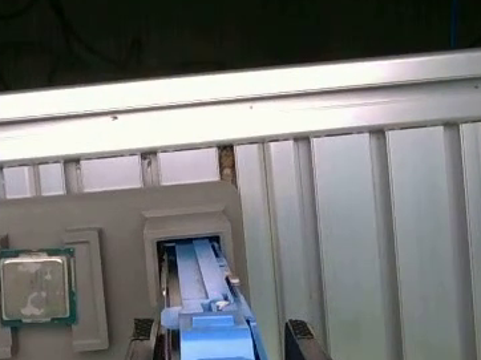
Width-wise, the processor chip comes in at 3.5 cm.
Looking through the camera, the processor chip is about 25.1 cm away.
